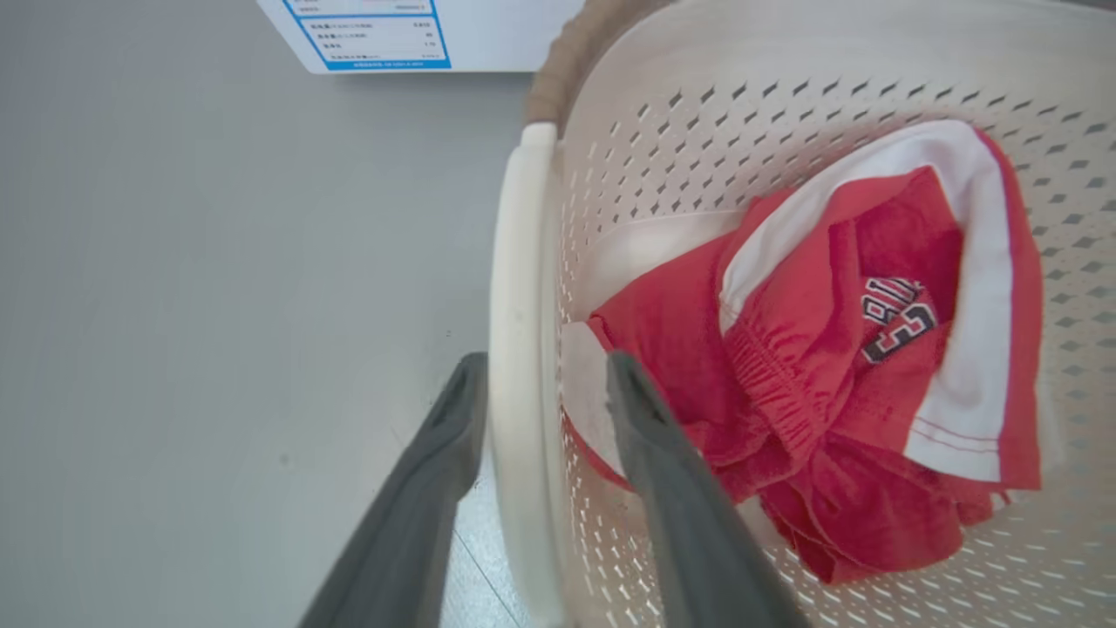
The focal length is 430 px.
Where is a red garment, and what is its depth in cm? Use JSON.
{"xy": [810, 365], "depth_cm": 15.6}
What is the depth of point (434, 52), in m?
0.218
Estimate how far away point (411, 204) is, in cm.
24.0
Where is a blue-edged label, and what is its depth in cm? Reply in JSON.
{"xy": [374, 34], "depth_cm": 20.7}
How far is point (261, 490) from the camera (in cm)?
21.9
